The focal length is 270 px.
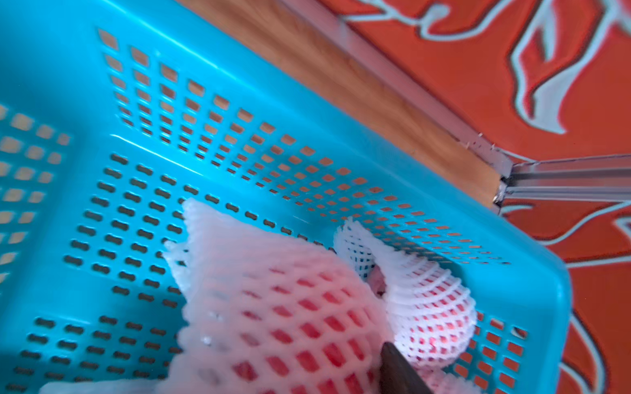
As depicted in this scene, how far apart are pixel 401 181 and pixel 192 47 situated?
99 millimetres

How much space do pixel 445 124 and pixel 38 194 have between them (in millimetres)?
339

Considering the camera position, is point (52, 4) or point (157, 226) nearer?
point (52, 4)

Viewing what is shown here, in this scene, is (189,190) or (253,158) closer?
(253,158)

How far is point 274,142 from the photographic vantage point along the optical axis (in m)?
0.129

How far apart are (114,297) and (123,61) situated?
136mm

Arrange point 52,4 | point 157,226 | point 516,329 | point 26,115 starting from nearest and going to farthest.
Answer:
point 52,4 < point 26,115 < point 157,226 < point 516,329

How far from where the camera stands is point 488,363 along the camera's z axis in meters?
0.207

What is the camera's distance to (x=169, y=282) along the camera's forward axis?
17.8 centimetres

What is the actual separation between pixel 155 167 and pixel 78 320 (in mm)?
99

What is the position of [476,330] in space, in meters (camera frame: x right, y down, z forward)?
(0.127, 0.099, 0.223)

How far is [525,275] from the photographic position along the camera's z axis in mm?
192

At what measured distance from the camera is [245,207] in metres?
0.199

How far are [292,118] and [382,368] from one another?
0.088 m

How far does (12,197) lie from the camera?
120mm

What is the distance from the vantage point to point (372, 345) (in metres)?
0.086

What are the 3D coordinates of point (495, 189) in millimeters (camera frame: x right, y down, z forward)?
(216, -8, 343)

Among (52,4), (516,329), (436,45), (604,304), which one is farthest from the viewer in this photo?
(604,304)

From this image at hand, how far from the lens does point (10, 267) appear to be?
0.133 m

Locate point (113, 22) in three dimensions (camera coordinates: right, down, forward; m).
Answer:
(-0.065, -0.052, 0.085)

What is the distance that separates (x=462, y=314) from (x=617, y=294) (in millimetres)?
210

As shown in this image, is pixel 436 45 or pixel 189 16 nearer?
pixel 189 16

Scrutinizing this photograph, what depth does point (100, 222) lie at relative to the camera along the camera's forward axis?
16.0 cm
